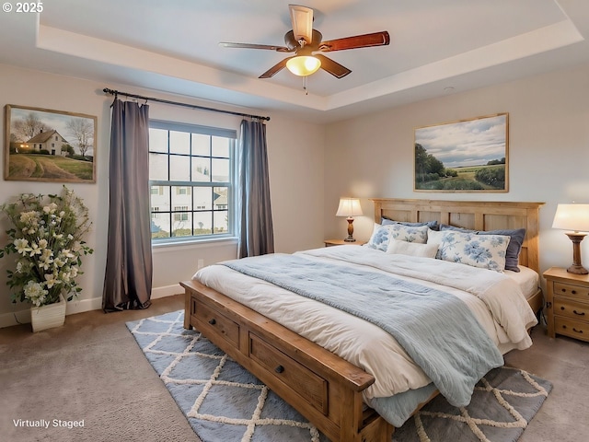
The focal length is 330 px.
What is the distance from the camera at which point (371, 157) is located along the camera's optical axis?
4809mm

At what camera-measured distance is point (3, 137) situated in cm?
311

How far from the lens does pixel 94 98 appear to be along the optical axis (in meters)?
3.56

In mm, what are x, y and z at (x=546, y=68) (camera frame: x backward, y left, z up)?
(-3105, -2342, 1417)

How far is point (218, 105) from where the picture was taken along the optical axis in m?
4.37

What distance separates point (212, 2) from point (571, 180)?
136 inches

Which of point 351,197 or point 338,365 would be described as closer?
point 338,365

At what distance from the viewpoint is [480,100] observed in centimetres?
366

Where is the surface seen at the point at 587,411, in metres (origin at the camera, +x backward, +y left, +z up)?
(-1.96, -1.72, -1.11)

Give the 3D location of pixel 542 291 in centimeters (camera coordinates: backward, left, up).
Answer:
(-325, -242, -69)

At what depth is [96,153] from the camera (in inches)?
141

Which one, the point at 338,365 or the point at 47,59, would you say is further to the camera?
the point at 47,59

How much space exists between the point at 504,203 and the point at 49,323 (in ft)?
15.2

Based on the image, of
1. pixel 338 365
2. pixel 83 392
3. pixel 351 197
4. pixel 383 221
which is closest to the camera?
pixel 338 365

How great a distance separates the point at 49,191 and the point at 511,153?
474 centimetres

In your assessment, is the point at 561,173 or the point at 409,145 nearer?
the point at 561,173

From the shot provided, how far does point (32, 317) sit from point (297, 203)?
3508mm

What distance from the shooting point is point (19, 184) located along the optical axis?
321 centimetres

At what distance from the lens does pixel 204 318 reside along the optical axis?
280cm

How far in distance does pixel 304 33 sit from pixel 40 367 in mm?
3068

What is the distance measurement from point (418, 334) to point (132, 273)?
311cm

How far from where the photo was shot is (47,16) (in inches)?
102

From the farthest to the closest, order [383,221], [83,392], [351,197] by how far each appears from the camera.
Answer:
[351,197], [383,221], [83,392]
